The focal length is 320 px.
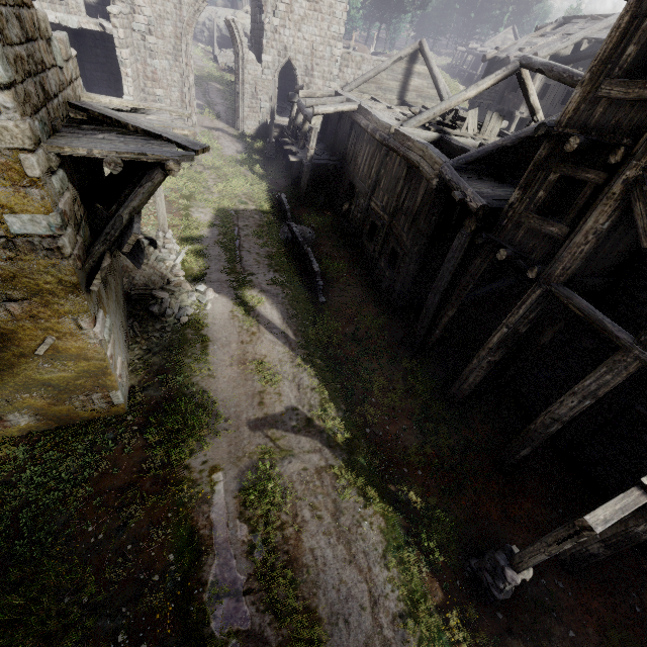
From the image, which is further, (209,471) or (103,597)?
(209,471)

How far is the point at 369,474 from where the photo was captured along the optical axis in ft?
28.6

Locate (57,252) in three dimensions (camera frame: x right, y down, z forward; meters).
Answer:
(-4.67, -1.25, 5.67)

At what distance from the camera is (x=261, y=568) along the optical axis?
6.76 metres

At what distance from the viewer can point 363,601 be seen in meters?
6.65

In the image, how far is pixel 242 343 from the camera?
36.5 feet

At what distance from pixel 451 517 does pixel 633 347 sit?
5.51 meters

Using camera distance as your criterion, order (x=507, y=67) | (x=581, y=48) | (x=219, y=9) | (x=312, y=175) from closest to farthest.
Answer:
(x=507, y=67), (x=312, y=175), (x=581, y=48), (x=219, y=9)

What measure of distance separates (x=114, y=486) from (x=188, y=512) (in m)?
1.85

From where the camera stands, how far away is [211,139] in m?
23.9

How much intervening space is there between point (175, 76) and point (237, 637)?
30320 mm

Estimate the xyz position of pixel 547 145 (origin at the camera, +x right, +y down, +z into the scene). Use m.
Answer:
(5.50, -4.38, 7.95)

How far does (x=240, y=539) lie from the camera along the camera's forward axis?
23.2 ft

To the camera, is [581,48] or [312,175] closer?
[312,175]

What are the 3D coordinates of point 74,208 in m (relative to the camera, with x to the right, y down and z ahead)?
(-4.80, -2.21, 6.23)

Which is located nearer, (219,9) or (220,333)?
(220,333)

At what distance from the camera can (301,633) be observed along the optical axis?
20.2 feet

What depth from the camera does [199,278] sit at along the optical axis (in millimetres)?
13078

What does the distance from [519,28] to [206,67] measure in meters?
59.1

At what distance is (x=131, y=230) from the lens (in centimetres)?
594

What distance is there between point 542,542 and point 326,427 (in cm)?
535

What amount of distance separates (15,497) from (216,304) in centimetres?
734

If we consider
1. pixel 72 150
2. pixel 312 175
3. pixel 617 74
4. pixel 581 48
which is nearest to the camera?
pixel 72 150
